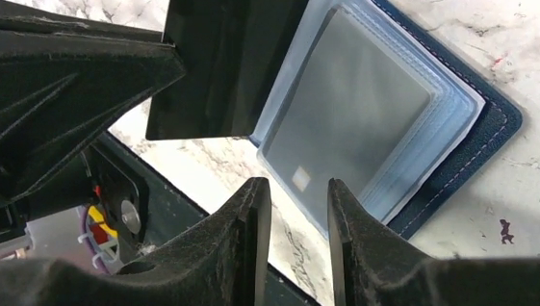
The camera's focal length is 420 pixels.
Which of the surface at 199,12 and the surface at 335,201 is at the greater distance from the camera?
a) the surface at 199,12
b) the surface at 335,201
a
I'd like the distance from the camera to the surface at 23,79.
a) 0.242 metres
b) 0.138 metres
b
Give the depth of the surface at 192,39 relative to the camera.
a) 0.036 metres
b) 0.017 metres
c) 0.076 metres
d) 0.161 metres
d
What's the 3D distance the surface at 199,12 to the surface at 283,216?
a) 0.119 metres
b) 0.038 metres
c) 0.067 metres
a
